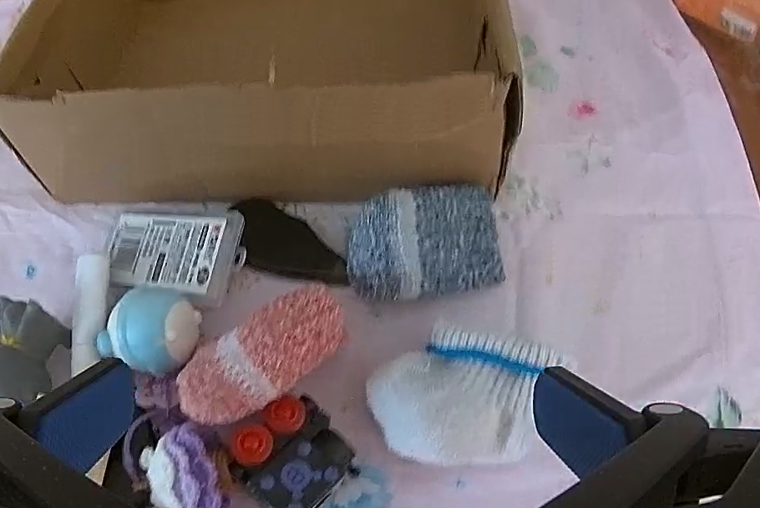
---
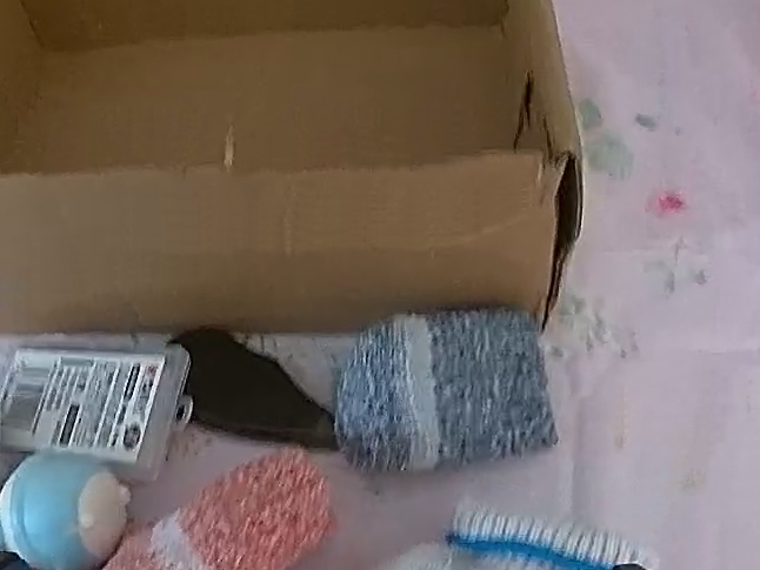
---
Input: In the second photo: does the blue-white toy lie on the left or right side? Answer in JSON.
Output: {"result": "left"}
